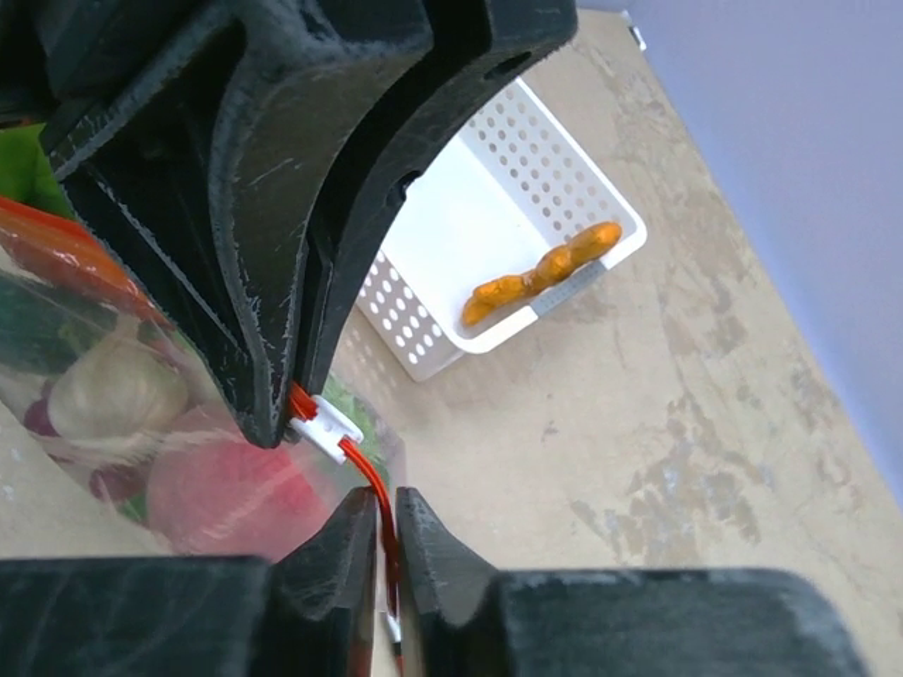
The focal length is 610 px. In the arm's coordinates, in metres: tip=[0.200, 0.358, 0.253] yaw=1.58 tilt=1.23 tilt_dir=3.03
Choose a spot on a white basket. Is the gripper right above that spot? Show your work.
White basket: at (514, 189)
Where the gripper would land: (251, 593)
Gap right in the image ≈ 0.193 m
Gap up in the image ≈ 0.332 m
Image right, in the arm's axes = (cos(yaw), sin(yaw)) = (cos(1.58), sin(1.58)) = (-0.009, 1.000)
Image up, in the arm's axes = (-sin(yaw), cos(yaw)) = (-1.000, -0.009)
Move = gap right × image right + gap up × image up = 0.193 × (-0.009, 1.000) + 0.332 × (-1.000, -0.009) = (-0.334, 0.190) m
Goal = tip + move = (0.200, 0.358) + (-0.334, 0.190) = (-0.134, 0.548) m
Distance to move = √((-0.334)² + 0.190²) = 0.384 m
Lined up (within 0.02 m)? 0.384 ≥ 0.02, so no
